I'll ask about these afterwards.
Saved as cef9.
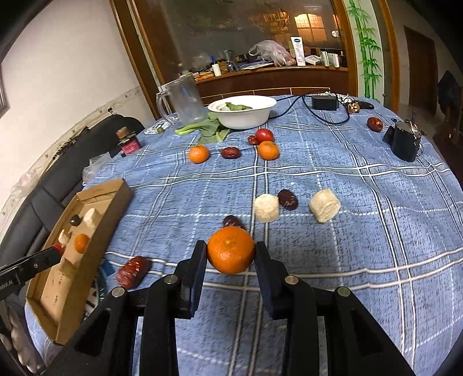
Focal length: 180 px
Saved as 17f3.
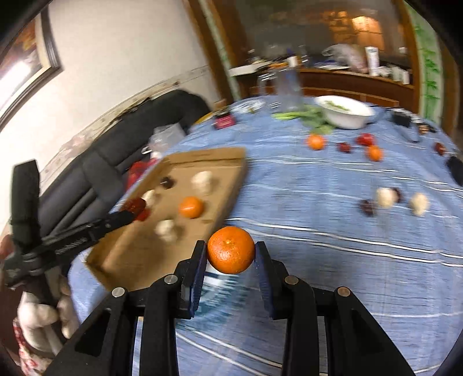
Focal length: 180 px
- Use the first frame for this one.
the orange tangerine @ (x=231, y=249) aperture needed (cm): 3.0
